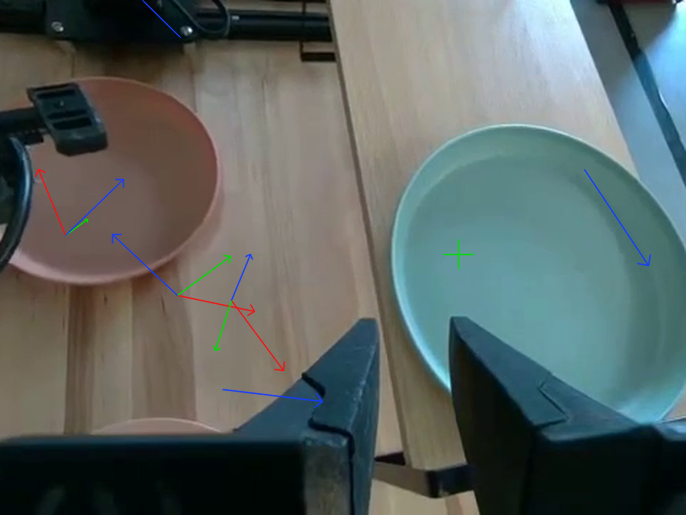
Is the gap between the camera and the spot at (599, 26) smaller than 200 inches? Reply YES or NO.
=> YES
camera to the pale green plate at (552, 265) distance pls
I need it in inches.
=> 10.6 inches
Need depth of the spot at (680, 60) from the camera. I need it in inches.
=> 73.2 inches
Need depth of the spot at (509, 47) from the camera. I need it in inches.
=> 12.9 inches
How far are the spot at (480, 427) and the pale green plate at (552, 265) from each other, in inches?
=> 8.4 inches
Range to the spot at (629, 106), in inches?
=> 67.8 inches
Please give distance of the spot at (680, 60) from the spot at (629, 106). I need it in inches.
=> 16.8 inches
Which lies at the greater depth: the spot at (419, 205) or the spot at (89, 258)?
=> The spot at (89, 258)
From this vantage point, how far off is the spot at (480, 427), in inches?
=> 3.2 inches
